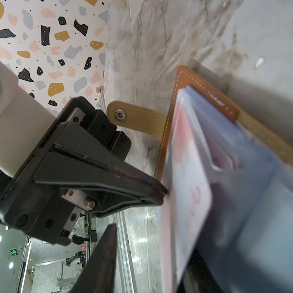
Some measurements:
- the snap strap at (135,118) depth (centimeters): 15.4
- side offset the snap strap at (135,118) (centimeters): 0.6 to the left
- the snap strap at (135,118) above/below tool axis (wrist cam) (centimeters): 2.1 up
